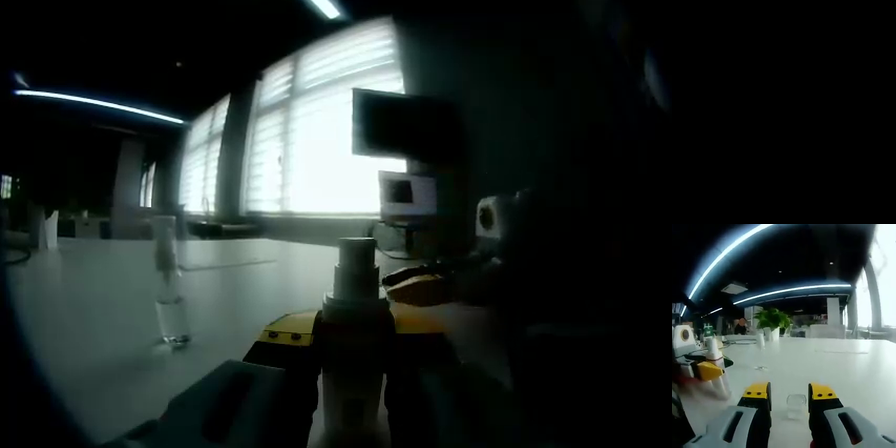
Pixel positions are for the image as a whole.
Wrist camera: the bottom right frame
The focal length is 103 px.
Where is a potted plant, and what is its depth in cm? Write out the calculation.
Pixel: (772, 319)
Opposite edges: (763, 329), (783, 312)
Span in pixels = sqrt((783 - 763)^2 + (329 - 312)^2) = 26 px
Actual span: about 24.6 cm
Depth = focal length * actual span / span in pixels = 103 * 24.6 / 26 = 97.5 cm
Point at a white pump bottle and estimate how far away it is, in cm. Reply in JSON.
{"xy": [720, 387], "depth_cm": 13.3}
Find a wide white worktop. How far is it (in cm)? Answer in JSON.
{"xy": [866, 370], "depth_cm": 25.1}
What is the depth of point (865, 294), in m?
2.40
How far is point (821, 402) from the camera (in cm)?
6.7
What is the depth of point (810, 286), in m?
3.68
